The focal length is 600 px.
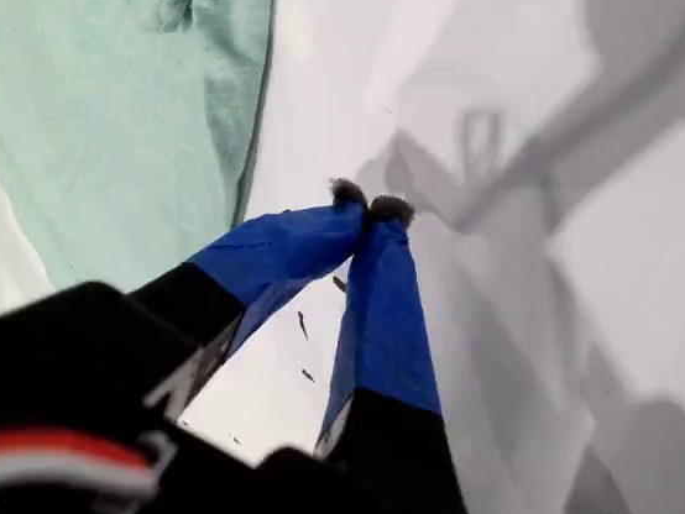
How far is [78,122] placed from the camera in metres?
0.282

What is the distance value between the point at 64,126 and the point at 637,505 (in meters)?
0.279

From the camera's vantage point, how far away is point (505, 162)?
0.157 metres

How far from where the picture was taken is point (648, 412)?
0.158 m

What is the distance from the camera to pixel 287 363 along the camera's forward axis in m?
0.245

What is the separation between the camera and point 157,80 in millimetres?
233

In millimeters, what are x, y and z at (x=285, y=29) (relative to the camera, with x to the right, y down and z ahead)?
(-18, -70, 189)

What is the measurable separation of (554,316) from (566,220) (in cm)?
2.9

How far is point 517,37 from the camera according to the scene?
14.4 centimetres

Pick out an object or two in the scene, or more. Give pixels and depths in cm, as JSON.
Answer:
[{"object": "shirt", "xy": [116, 124], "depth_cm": 26.2}]

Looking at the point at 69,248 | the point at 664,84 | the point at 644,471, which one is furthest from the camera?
the point at 69,248

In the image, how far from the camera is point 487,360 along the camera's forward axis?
186 millimetres

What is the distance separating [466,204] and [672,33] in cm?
6.3

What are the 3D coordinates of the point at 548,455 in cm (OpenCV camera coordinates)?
(6.3, 6.1, 18.4)

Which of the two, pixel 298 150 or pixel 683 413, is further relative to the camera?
pixel 298 150

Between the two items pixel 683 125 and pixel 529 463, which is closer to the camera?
pixel 683 125

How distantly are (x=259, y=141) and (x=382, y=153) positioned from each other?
0.182 ft

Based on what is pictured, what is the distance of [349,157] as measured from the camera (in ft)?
0.621
